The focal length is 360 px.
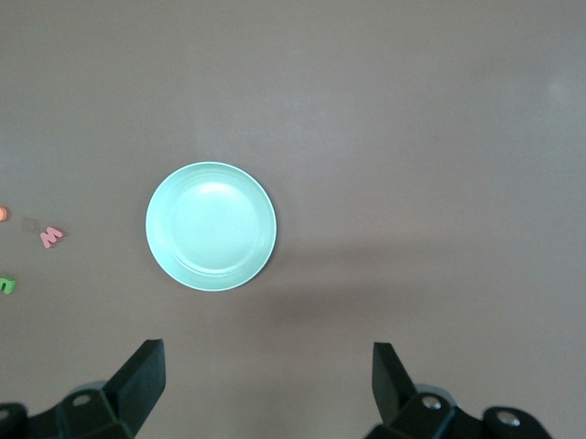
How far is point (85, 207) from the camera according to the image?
560 millimetres

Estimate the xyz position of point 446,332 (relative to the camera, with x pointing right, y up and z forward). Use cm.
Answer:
(24.5, -18.1, 57.1)

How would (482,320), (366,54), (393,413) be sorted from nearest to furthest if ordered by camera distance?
(393,413), (366,54), (482,320)

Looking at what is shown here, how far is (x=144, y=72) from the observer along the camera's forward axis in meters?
0.537

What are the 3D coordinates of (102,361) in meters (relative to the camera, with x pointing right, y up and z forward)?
(-0.323, -0.236, 0.588)

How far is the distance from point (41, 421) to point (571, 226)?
2.228ft

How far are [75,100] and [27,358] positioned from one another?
0.435 meters

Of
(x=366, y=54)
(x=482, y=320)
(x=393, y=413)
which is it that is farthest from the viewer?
(x=482, y=320)

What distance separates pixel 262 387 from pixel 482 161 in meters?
0.506

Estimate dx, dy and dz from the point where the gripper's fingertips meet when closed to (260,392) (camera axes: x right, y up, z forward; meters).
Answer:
(-0.047, -0.227, 0.424)

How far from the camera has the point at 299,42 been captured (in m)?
0.528

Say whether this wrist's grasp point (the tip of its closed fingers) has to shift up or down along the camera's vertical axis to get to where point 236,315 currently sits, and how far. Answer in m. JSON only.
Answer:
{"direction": "down", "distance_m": 0.093}

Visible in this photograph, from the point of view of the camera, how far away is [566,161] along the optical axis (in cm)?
54.1

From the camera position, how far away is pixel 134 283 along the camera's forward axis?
0.572 metres

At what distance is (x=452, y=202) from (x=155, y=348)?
515 mm

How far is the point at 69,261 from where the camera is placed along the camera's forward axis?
57.0 centimetres

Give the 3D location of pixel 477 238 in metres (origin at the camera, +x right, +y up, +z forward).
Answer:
(0.287, -0.027, 0.555)

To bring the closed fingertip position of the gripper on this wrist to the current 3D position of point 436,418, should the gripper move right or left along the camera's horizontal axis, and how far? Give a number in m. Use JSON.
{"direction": "right", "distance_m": 0.050}

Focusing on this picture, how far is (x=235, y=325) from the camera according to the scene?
577 millimetres

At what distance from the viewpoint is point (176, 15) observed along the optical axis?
52.7 cm

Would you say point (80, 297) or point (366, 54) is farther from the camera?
point (80, 297)

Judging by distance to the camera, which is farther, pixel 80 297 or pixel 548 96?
pixel 80 297

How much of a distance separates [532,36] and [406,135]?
23.5cm

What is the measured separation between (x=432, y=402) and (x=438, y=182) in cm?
49.3

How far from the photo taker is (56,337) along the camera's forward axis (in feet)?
1.917

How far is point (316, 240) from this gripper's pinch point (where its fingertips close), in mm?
400

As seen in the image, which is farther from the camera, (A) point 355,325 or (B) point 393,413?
(A) point 355,325
